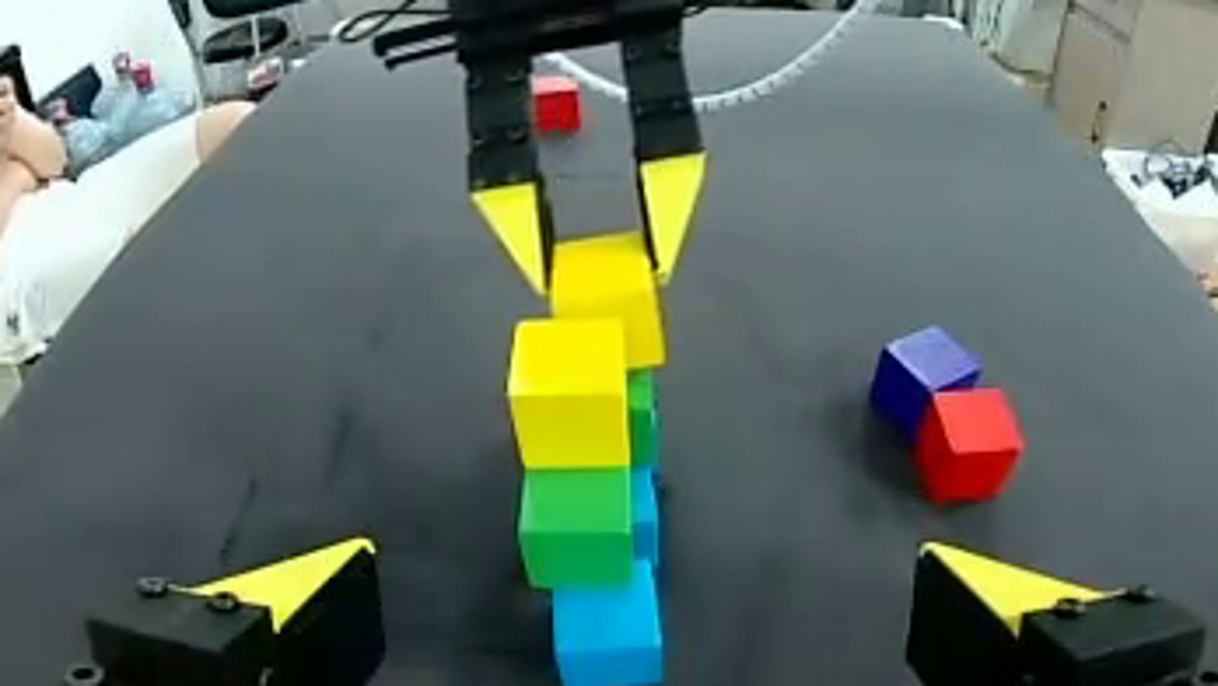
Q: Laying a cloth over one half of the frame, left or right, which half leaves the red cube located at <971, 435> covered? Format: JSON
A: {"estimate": "right"}
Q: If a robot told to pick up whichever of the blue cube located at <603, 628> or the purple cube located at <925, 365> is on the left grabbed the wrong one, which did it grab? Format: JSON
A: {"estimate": "the purple cube"}
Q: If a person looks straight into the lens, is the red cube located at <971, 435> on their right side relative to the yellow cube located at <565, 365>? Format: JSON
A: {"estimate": "no"}
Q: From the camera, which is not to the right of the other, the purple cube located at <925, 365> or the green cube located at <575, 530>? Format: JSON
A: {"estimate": "the green cube"}
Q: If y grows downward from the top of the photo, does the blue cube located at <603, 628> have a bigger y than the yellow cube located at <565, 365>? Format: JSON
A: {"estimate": "yes"}
